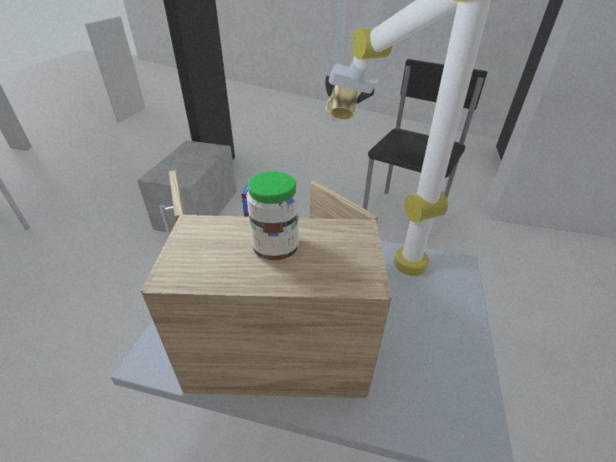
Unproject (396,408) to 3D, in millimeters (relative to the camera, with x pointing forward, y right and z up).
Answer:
(666, 166, -332)

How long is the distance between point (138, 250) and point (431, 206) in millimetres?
1679

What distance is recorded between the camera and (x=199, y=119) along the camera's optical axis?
220.6 centimetres

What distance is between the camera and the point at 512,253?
1981 millimetres

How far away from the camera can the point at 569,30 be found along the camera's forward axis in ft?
5.14

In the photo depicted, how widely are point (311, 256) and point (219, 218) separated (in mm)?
192

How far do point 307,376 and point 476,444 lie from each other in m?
0.32

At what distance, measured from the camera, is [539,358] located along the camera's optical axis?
1473mm

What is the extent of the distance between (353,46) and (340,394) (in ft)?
2.60

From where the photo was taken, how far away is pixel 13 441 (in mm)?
1216

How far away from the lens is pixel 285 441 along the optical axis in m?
1.22

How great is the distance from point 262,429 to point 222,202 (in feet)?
4.50

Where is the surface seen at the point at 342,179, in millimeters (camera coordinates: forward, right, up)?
(2589, 251, 375)

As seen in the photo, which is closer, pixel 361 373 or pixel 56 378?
pixel 361 373

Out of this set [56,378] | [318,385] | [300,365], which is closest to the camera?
[300,365]

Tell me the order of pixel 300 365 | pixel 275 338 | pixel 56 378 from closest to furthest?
pixel 275 338, pixel 300 365, pixel 56 378

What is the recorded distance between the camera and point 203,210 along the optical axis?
2014 millimetres

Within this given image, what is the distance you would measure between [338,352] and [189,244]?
30.4 centimetres

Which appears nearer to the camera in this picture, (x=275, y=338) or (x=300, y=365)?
(x=275, y=338)

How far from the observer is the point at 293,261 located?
0.56m

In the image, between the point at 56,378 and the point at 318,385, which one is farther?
the point at 56,378

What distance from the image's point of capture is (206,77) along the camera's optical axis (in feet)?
7.25

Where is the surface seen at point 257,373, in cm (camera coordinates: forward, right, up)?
(63.6, -9.0, -25.3)
